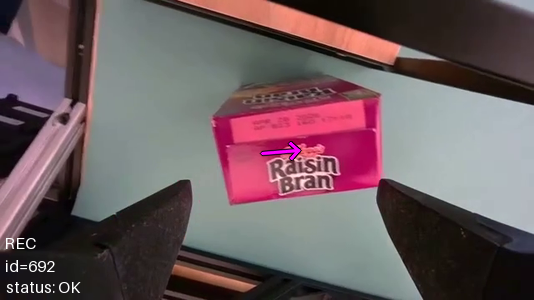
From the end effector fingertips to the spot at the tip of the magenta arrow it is 0.02 metres.
